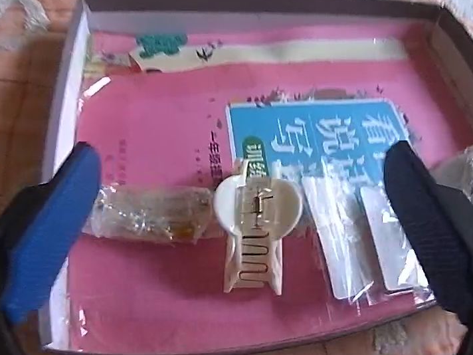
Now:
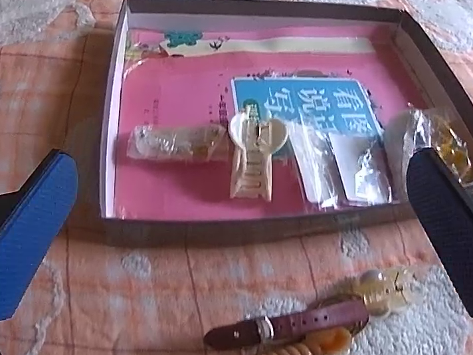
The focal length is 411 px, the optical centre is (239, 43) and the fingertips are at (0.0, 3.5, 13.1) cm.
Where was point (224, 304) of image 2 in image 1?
out of view
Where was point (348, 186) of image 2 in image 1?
[387, 269]
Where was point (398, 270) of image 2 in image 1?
out of view
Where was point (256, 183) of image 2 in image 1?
[261, 267]
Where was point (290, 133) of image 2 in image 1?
[308, 195]
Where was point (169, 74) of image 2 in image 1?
[141, 100]
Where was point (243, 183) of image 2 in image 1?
[242, 269]
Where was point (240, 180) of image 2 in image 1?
[237, 270]
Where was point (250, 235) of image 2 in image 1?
[254, 346]
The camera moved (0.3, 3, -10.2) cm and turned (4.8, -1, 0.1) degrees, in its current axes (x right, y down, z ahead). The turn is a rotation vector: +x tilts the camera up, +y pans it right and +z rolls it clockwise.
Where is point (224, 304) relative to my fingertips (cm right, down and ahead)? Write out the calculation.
Match in image 1: out of view, so can't triangulate
Depth by eye ≈ 21.1 cm
Right of the camera ≈ -0.9 cm
Down from the camera ≈ 15.8 cm
Offset = (right, down, depth) - fingertips = (-0.9, 15.8, 21.1) - (0.0, 3.5, 13.1) = (-0.9, 12.3, 8.0) cm
Between the fingers? no
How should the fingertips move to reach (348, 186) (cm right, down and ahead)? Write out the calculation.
Match in image 1: (387, 269)
Lens distortion: too large to triangulate
Depth by eye ≈ 26.8 cm
Right of the camera ≈ 7.7 cm
Down from the camera ≈ 10.0 cm
Offset = (right, down, depth) - fingertips = (7.7, 10.0, 26.8) - (0.0, 3.5, 13.1) = (7.7, 6.5, 13.7) cm
Between the fingers? no
